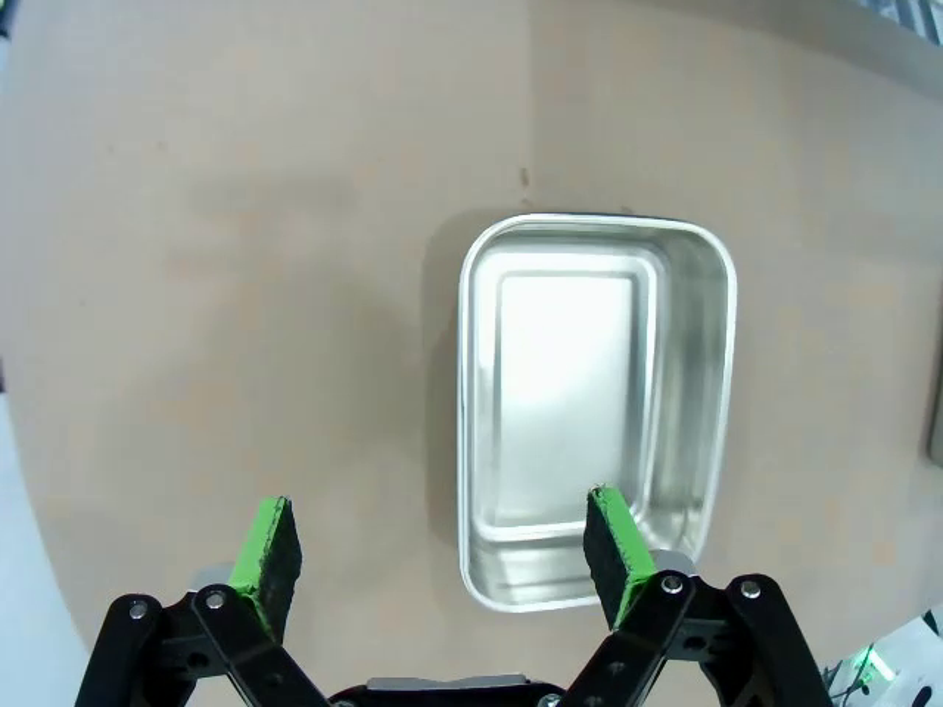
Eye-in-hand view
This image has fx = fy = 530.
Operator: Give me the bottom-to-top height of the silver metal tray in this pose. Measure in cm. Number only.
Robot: 3.4
